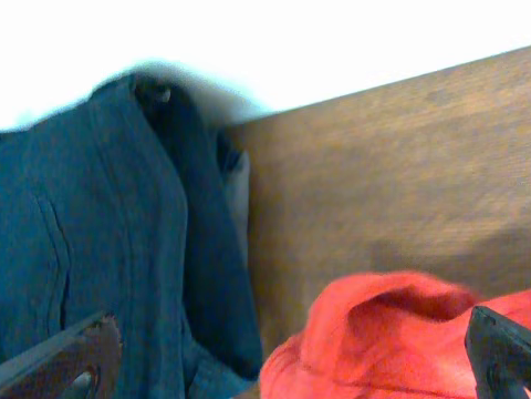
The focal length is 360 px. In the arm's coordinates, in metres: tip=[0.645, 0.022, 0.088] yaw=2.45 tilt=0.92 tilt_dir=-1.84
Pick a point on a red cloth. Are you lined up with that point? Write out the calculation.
Red cloth: at (377, 348)
Spot straight below the gripper: (363, 330)
Gap right in the image: about 0.005 m
Gap up in the image: about -0.006 m
Image right, in the arm's axes = (cos(yaw), sin(yaw)) = (cos(2.45), sin(2.45)) = (-0.770, 0.638)
Image up, in the arm's axes = (-sin(yaw), cos(yaw)) = (-0.638, -0.770)
Move = gap right * image right + gap up * image up = 0.005 * (-0.770, 0.638) + (-0.006) * (-0.638, -0.770) = (0.000, 0.008) m
Target = tip + move = (0.645, 0.022) + (0.000, 0.008) = (0.645, 0.030) m
Length of the move = sqrt(0.000^2 + 0.008^2) = 0.008 m
Lined up (within 0.02 m)? 0.008 < 0.02, so yes
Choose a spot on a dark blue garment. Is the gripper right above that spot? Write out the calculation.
Dark blue garment: at (87, 223)
Spot straight below the gripper: (363, 330)
Gap right in the image: about -0.149 m
Gap up in the image: about 0.056 m
Image right, in the arm's axes = (cos(yaw), sin(yaw)) = (cos(2.45), sin(2.45)) = (-0.770, 0.638)
Image up, in the arm's axes = (-sin(yaw), cos(yaw)) = (-0.638, -0.770)
Move = gap right * image right + gap up * image up = -0.149 * (-0.770, 0.638) + 0.056 * (-0.638, -0.770) = (0.079, -0.138) m
Target = tip + move = (0.645, 0.022) + (0.079, -0.138) = (0.724, -0.116) m
Length of the move = sqrt(0.079^2 + (-0.138)^2) = 0.159 m
Lined up (within 0.02 m)? 0.159 >= 0.02, so no
